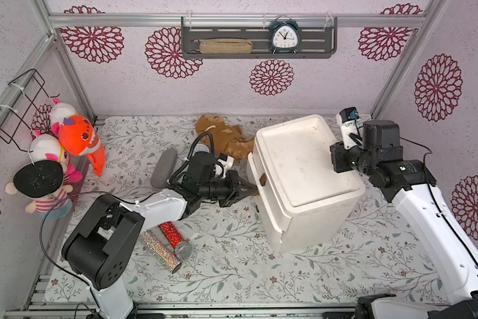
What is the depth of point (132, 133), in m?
1.19
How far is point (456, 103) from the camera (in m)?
0.87
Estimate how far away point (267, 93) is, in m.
1.21
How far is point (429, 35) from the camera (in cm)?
96.7
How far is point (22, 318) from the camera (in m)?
0.78
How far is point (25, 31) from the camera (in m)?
0.87
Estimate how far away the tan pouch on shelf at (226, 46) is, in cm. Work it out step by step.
Edges: (198, 46), (253, 46)
Actual size ≈ 16.6 cm
Size in the image = 253 - 198 = 55 px
Focal length ≈ 300 px
Depth = focal length · actual size / size in the image = 300 · 16.6 / 55 = 90.5 cm
